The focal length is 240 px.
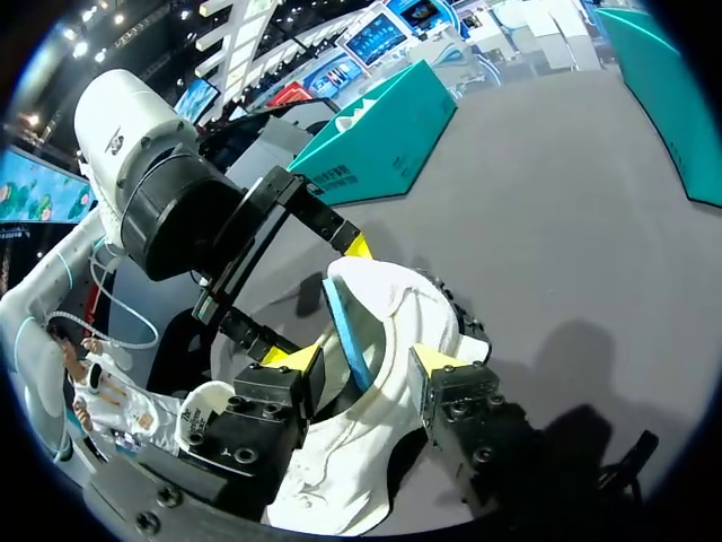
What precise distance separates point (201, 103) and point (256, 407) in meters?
7.19

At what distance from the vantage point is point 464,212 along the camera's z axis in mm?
264

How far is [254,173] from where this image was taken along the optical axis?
218.5cm

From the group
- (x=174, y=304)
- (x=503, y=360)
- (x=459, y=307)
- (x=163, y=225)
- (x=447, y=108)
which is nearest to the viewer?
(x=163, y=225)

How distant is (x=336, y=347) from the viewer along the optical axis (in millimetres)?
168

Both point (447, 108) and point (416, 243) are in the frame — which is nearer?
point (416, 243)

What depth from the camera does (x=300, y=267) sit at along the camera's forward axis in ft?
1.67

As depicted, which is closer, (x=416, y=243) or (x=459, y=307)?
(x=459, y=307)

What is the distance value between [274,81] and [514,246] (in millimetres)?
7485

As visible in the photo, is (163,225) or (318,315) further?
(318,315)

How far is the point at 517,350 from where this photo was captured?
0.14 m

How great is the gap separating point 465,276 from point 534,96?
37.6cm

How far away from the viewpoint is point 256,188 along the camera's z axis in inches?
5.59

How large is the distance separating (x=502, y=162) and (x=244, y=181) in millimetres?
2453

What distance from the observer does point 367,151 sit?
0.33 metres

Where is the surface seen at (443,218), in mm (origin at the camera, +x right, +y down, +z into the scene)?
(96, -52, 283)

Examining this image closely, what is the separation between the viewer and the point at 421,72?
364 mm

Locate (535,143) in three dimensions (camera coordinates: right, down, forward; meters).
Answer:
(0.223, -0.153, 0.230)

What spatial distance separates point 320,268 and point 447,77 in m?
5.71

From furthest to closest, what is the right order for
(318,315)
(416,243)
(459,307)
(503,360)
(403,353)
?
1. (318,315)
2. (416,243)
3. (459,307)
4. (503,360)
5. (403,353)

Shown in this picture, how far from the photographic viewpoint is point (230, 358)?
0.53 m

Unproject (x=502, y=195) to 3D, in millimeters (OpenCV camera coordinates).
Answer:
(154, -73, 233)

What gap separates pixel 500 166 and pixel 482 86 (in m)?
0.37
